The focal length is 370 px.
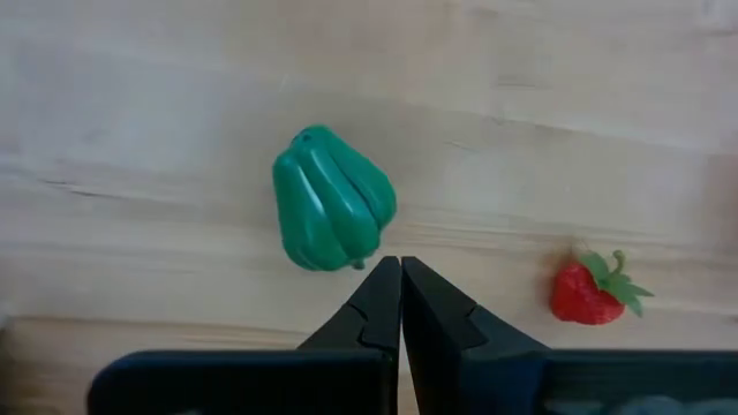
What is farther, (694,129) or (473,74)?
(694,129)

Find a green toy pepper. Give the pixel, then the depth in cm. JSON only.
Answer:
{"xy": [332, 216], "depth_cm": 13.2}

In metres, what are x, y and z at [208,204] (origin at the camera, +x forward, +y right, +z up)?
(0.164, -0.072, 0.003)

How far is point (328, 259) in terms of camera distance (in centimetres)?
13.5

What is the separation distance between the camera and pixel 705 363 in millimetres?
35

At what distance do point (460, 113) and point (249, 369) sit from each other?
0.156 metres

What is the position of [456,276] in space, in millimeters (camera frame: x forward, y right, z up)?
(189, 43, -33)

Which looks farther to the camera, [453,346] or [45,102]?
[45,102]

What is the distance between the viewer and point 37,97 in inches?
5.74

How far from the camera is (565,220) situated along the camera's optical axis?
19.0cm

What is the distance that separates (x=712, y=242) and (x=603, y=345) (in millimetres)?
82

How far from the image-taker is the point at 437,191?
0.177 metres

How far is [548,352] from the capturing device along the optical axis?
0.118 ft

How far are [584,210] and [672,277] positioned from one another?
0.073 m

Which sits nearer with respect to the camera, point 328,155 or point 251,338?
point 328,155

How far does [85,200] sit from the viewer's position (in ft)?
0.516

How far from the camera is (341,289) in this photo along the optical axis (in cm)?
18.3

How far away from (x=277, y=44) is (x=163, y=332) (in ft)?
0.466
